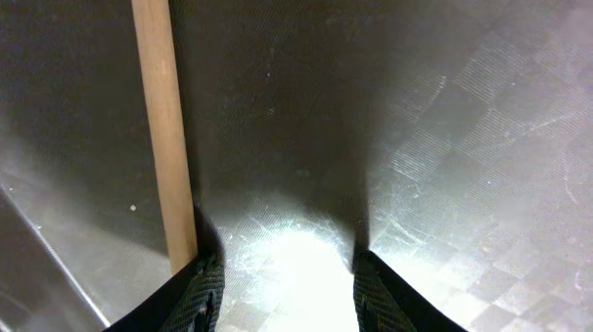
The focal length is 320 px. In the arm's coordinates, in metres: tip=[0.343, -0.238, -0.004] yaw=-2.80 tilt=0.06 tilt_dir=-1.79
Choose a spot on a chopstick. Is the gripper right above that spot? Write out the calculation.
Chopstick: pixel (163, 127)
Going straight down, the gripper lands at: (279, 263)
Gap right in the image ≈ -0.028 m
Gap up in the image ≈ 0.044 m
Image right, in the arm's axes = (cos(yaw), sin(yaw)) = (cos(-2.80), sin(-2.80)) = (-0.942, -0.335)
Image up, in the arm's axes = (-sin(yaw), cos(yaw)) = (0.335, -0.942)
Move = gap right × image right + gap up × image up = -0.028 × (-0.942, -0.335) + 0.044 × (0.335, -0.942) = (0.041, -0.032) m
Goal = tip + move = (0.343, -0.238) + (0.041, -0.032) = (0.384, -0.270) m
Distance to move = √(0.041² + (-0.032)²) = 0.052 m
Lined up (within 0.02 m)? 0.052 ≥ 0.02, so no
